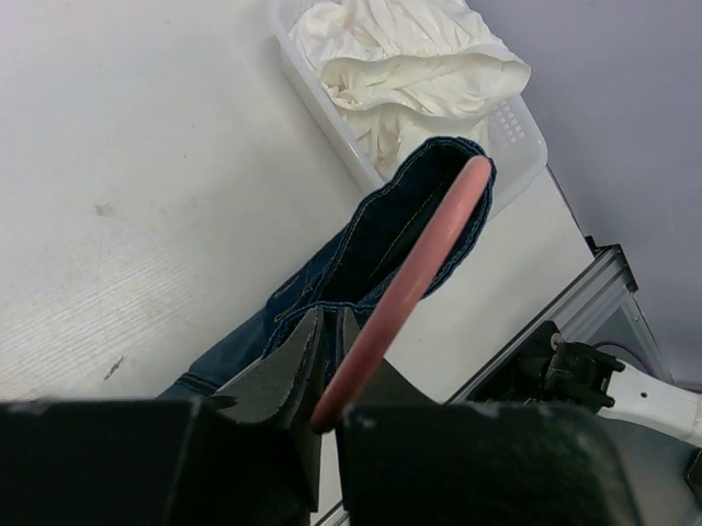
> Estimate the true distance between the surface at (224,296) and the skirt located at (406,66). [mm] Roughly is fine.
340 mm
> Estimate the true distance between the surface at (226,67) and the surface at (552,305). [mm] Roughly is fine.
609 mm
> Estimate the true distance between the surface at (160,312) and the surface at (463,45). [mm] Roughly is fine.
458 mm
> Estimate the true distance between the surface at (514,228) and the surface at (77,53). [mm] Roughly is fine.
642 mm
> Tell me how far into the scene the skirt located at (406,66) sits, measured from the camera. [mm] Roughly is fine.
489 mm
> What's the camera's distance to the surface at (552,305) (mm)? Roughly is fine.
711 mm
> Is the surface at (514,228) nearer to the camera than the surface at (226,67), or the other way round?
The surface at (226,67)
